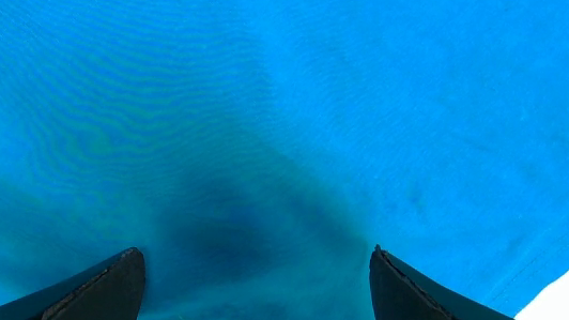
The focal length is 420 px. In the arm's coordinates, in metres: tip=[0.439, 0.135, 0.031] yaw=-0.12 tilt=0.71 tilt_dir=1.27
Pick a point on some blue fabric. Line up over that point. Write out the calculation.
Blue fabric: pixel (250, 116)
Where the gripper would land: (252, 249)
Gap right in the picture ≈ -0.001 m
Gap up in the picture ≈ 0.050 m
Picture right, in the arm's axes = (cos(yaw), sin(yaw)) = (cos(-0.12), sin(-0.12)) = (0.993, -0.120)
Picture up, in the arm's axes = (-sin(yaw), cos(yaw)) = (0.120, 0.993)
Move = gap right × picture right + gap up × picture up = -0.001 × (0.993, -0.120) + 0.050 × (0.120, 0.993) = (0.005, 0.050) m
New position = tip + move = (0.439, 0.135) + (0.005, 0.050) = (0.444, 0.185) m
Length of the move = √(0.005² + 0.050²) = 0.050 m
Lined up to begin with (within 0.02 m)? 0.050 ≥ 0.02, so no
